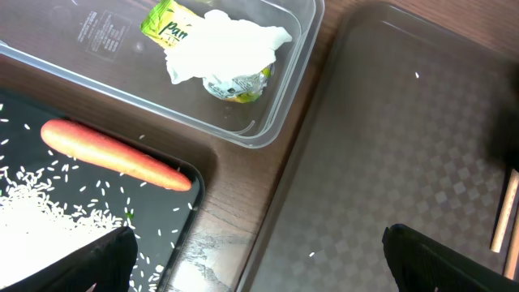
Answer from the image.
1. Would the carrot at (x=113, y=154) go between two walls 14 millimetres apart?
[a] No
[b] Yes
[a]
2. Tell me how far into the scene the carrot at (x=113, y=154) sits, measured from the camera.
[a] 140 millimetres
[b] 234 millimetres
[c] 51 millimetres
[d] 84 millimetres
[b]
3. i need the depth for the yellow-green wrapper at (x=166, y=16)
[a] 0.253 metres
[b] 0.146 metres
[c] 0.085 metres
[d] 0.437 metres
[a]
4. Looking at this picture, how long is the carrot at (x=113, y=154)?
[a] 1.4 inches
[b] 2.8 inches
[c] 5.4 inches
[c]
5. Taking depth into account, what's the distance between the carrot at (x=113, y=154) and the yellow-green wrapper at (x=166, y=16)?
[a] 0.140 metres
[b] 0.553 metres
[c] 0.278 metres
[a]
